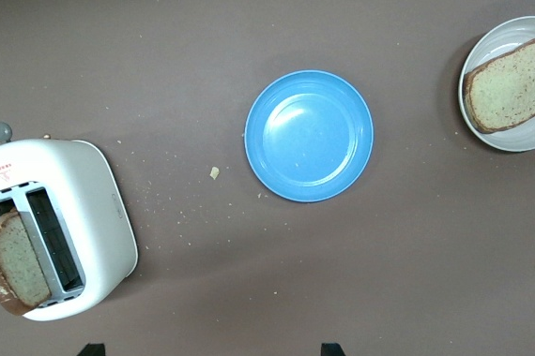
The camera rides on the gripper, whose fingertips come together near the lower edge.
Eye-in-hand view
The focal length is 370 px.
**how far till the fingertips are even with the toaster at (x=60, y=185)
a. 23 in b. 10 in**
b.

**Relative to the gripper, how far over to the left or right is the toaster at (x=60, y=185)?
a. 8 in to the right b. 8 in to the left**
b.

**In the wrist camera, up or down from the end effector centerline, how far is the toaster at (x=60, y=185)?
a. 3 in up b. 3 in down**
a.

